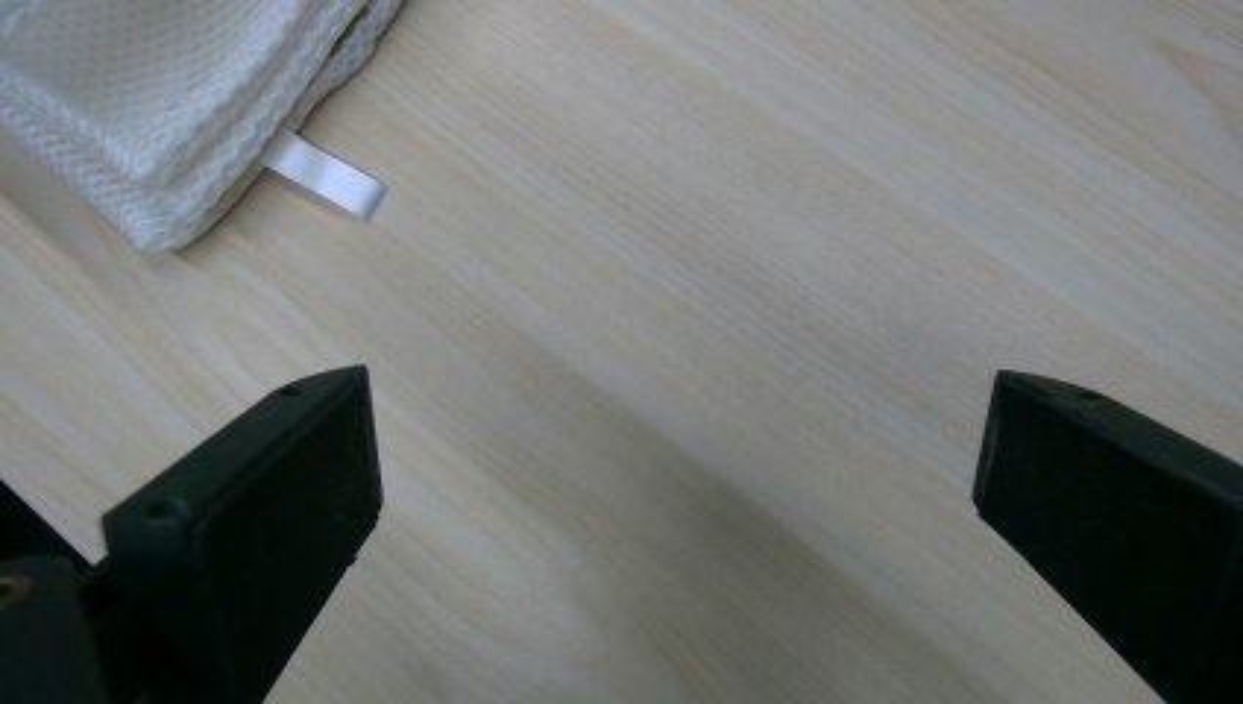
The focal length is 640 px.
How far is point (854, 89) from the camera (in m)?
0.159
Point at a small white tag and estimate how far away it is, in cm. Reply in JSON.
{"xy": [323, 177], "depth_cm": 16.5}
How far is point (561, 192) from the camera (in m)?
0.161
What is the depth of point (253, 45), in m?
0.149
